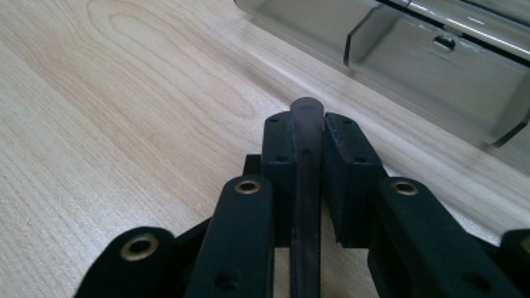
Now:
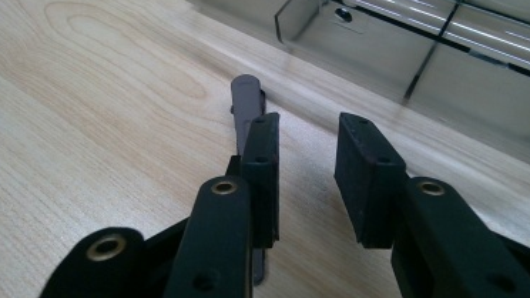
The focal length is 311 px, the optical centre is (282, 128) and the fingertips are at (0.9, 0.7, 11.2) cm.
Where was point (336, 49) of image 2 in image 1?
[405, 77]
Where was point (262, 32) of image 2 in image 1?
[322, 50]
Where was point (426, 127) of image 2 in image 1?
[513, 181]
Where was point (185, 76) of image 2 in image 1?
[232, 91]
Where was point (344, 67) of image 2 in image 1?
[417, 100]
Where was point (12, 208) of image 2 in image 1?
[27, 222]
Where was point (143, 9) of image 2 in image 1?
[190, 13]
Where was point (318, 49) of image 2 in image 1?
[386, 76]
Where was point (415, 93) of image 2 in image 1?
[510, 142]
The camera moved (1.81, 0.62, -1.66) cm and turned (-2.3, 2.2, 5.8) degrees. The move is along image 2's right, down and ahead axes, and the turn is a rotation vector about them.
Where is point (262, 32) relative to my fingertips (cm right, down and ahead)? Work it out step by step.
Match in image 1: (322, 50)
Lens distortion: small
Without the rotation = (322, 50) rotated by (2.3, -2.2, -5.8) degrees = (302, 34)
Shift in x = 302 - 262 = 40 px
Pixels from centre = 302 - 282 = 20 px
Depth = (focal length * move right - pixels from centre * move ahead) / shift = (311 * 1.81 - 20 * (-1.66)) / 40 = (562.91 - (-33.2)) / 40 = 596.11 / 40 = 14.9 cm
Right of the camera = (x - centre x) * depth / focal length = (262 - 282) * 14.9 / 311 = -1.0 cm
Down from the camera = (y - centre y) * depth / focal length = (32 - 128) * 14.9 / 311 = -4.6 cm
From the fingertips = (right, down, depth) - fingertips = (-1.0, -4.6, 14.9) - (0.9, 0.7, 11.2) = (-1.9, -5.3, 3.7) cm
Is that point where the fingertips would close? no
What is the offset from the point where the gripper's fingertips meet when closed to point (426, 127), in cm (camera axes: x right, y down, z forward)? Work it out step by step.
Match in image 1: (513, 181)
Lens distortion: small
Without the rotation = (513, 181) rotated by (2.3, -2.2, -5.8) degrees = (497, 145)
Shift in x = 497 - 426 = 71 px
Pixels from centre = 497 - 282 = 215 px
Depth = (focal length * move right - pixels from centre * move ahead) / shift = (311 * 1.81 - 215 * (-1.66)) / 71 = (562.91 - (-356.9)) / 71 = 919.81 / 71 = 13.0 cm
Right of the camera = (x - centre x) * depth / focal length = (426 - 282) * 13.0 / 311 = 6.0 cm
Down from the camera = (y - centre y) * depth / focal length = (127 - 128) * 13.0 / 311 = 0.0 cm
From the fingertips = (right, down, depth) - fingertips = (6.0, 0.0, 13.0) - (0.9, 0.7, 11.2) = (5.1, -0.7, 1.8) cm
Is that point where the fingertips would close? no
